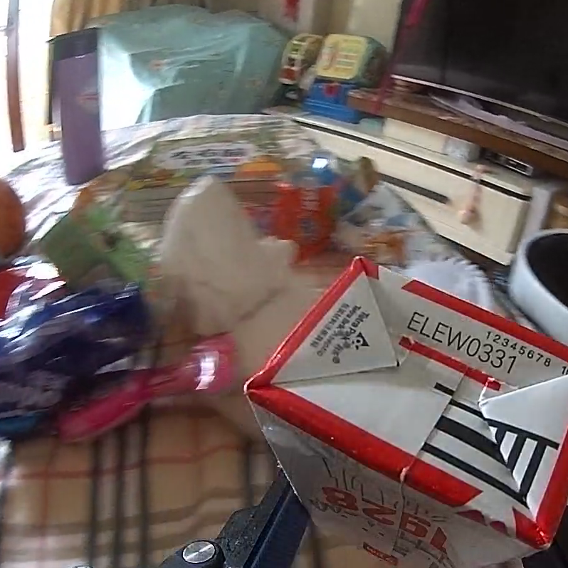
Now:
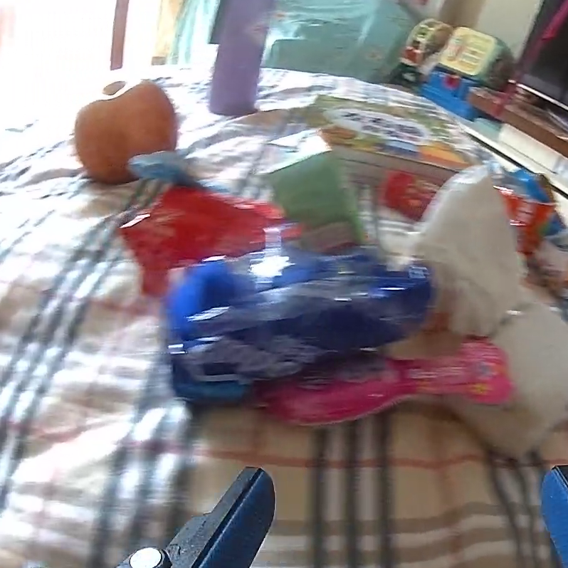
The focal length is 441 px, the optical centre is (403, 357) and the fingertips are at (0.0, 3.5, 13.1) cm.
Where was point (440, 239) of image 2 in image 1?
[176, 253]
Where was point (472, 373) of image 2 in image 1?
[200, 368]
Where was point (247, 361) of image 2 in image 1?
[23, 397]
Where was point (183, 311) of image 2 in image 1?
out of view
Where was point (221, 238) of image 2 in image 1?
[7, 304]
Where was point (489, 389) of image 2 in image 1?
[211, 380]
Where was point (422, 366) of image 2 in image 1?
[165, 372]
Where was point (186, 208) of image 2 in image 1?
out of view
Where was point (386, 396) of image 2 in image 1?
[132, 404]
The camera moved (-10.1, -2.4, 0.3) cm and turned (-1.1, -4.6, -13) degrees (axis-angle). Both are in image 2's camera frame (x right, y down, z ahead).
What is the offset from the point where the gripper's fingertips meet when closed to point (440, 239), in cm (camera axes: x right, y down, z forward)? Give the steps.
Match in image 1: (176, 253)
Lens distortion: too large to triangulate
Estimated depth ≈ 19.8 cm
Right of the camera ≈ 1.7 cm
Down from the camera ≈ -5.5 cm
From the fingertips = (right, down, depth) - fingertips = (1.7, -5.5, 19.8) - (0.0, 3.5, 13.1) = (1.7, -9.0, 6.7) cm
If I closed now, would that point be between the fingertips? no
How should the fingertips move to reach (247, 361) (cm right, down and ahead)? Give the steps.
Match in image 1: (23, 397)
Lens distortion: too large to triangulate
Estimated depth ≈ 14.8 cm
Right of the camera ≈ -5.5 cm
Down from the camera ≈ 0.1 cm
From the fingertips = (right, down, depth) - fingertips = (-5.5, 0.1, 14.8) - (0.0, 3.5, 13.1) = (-5.5, -3.4, 1.7) cm
If I closed now, would that point be between the fingertips? no
